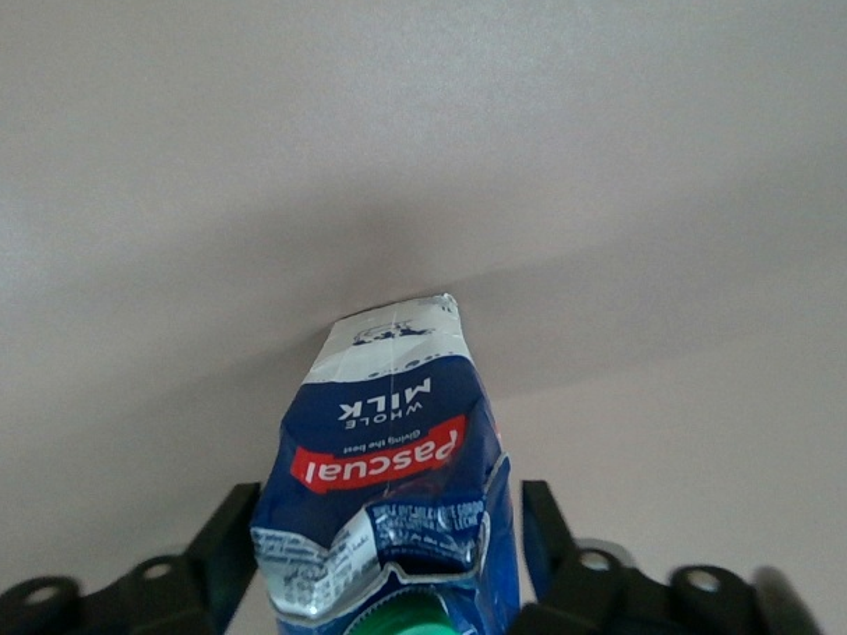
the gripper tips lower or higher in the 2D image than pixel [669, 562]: higher
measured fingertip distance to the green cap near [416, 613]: 33 millimetres
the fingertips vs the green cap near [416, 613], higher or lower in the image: higher
